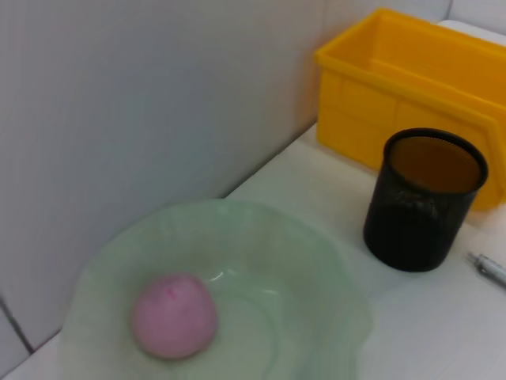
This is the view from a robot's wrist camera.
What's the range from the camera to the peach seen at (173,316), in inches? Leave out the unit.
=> 13.9
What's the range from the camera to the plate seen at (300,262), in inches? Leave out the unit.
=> 15.8
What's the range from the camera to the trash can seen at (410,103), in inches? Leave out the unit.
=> 17.9
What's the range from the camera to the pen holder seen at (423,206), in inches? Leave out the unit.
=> 15.2
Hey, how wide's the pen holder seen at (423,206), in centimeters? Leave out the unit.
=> 7.7
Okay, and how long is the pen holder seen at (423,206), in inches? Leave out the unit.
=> 5.0
